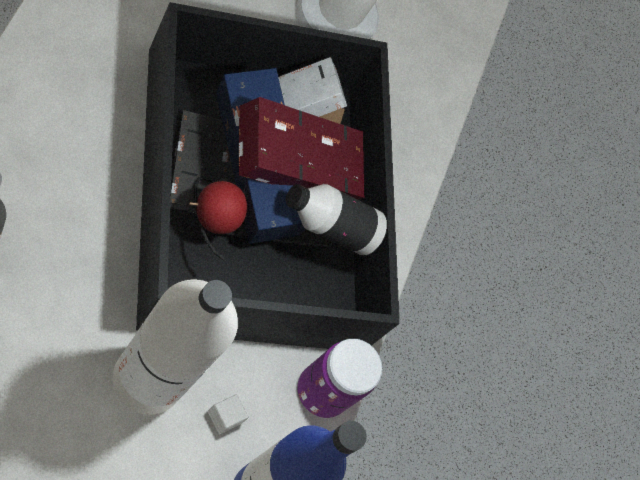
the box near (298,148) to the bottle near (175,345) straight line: 1.2ft
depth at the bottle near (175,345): 4.1ft
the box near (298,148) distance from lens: 4.9ft
